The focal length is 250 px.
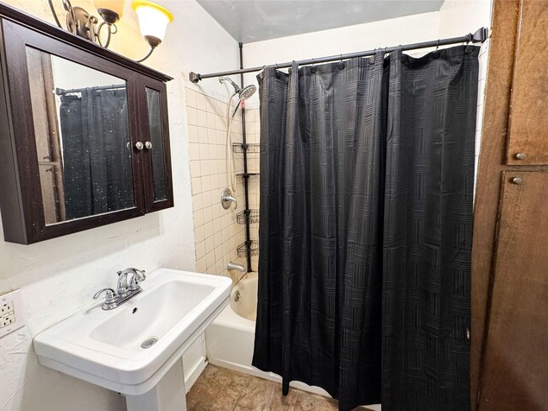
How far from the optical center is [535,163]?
1061 millimetres

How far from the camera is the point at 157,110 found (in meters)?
1.18

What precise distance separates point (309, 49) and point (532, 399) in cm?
254

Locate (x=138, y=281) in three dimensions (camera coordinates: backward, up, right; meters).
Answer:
(-1.12, -0.34, -0.60)

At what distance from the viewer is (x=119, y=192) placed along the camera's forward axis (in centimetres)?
101

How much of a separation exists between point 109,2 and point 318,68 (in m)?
0.93

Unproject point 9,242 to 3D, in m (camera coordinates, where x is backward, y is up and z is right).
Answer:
(-0.76, -0.11, -0.80)

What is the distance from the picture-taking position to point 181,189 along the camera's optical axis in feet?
5.03

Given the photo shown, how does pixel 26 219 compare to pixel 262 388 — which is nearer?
pixel 26 219

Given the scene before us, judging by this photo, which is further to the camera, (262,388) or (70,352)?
(262,388)

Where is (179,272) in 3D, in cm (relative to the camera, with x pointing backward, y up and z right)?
(-129, -34, -49)

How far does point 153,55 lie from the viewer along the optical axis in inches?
51.1

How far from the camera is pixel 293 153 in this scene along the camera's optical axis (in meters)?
1.38

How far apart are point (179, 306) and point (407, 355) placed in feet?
4.01

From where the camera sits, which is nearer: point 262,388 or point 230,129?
point 262,388

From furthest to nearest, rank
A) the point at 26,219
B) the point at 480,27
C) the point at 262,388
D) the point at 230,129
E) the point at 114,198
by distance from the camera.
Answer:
the point at 230,129 → the point at 262,388 → the point at 480,27 → the point at 114,198 → the point at 26,219

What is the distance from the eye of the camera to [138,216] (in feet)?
3.53

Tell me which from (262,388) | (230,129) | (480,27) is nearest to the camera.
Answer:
(480,27)

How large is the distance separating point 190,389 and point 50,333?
1.11 metres

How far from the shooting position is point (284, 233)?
143 centimetres

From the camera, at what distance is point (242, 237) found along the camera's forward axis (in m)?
2.35

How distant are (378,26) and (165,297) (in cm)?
236

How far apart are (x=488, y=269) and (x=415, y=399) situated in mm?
791
